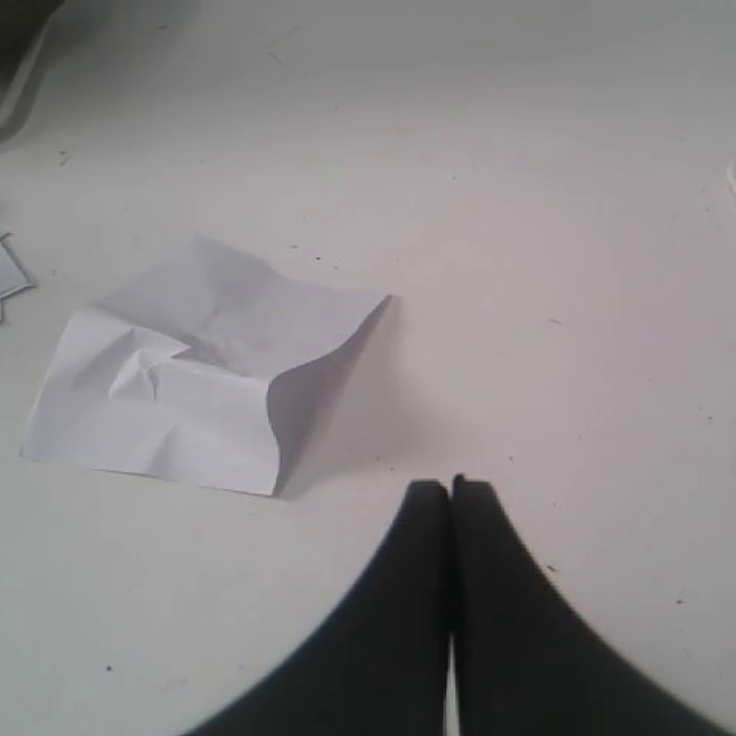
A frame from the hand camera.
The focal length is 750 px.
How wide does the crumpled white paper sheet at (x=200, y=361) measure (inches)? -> 4.4
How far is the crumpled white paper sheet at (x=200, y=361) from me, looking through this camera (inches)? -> 11.6
